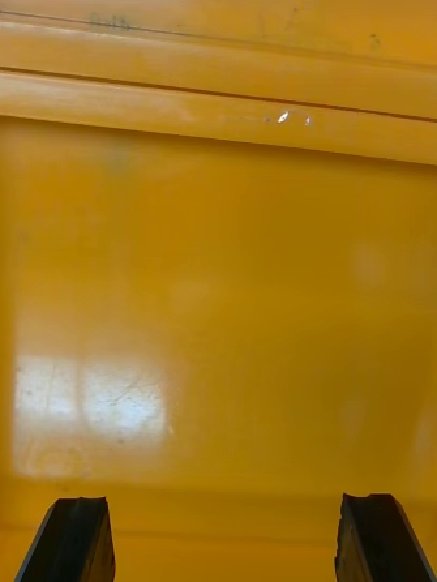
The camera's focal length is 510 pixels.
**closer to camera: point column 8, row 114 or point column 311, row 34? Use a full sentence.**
Of the two, point column 8, row 114 and point column 311, row 34, the one nearest the camera is point column 8, row 114.

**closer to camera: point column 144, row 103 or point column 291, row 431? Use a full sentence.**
Of the two, point column 144, row 103 and point column 291, row 431, the one nearest the camera is point column 144, row 103.

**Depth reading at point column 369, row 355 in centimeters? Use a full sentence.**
From the look of it, point column 369, row 355 is 29.7 centimetres from the camera.

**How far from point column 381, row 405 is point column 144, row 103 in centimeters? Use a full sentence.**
The straight-line distance between point column 144, row 103 and point column 381, row 405 is 22.8 centimetres.

